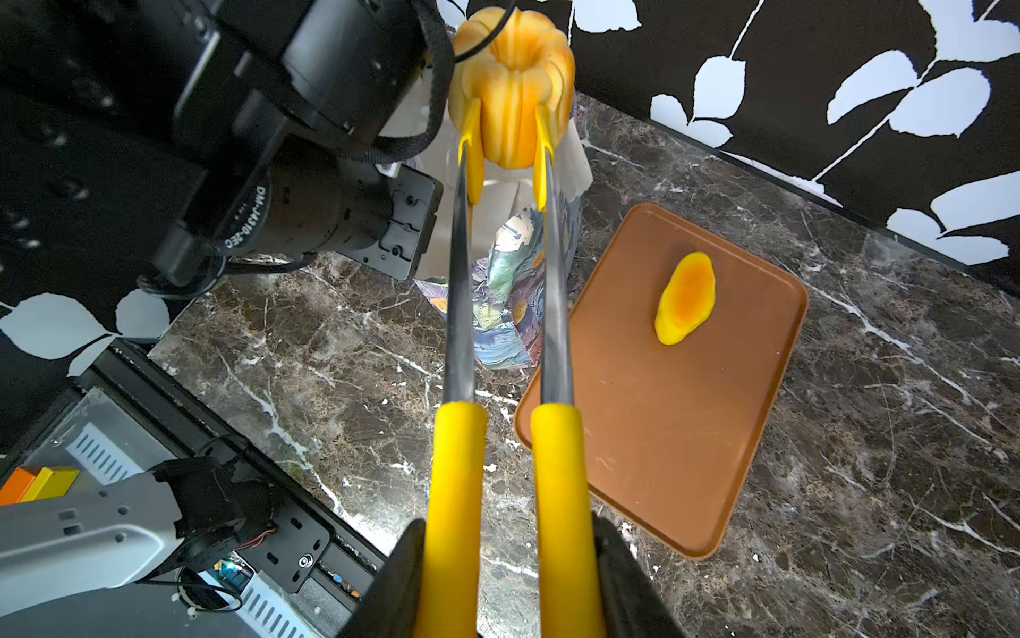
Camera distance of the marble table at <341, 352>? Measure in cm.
About 48.8 centimeters from the camera.
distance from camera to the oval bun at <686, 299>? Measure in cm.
Maybe 45.4 centimeters.
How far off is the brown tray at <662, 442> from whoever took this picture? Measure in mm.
Roughly 443 millimeters.
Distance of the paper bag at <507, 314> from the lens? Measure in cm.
32.3 centimeters or so.
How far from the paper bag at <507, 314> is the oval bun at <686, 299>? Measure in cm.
Roughly 26.4 centimeters.
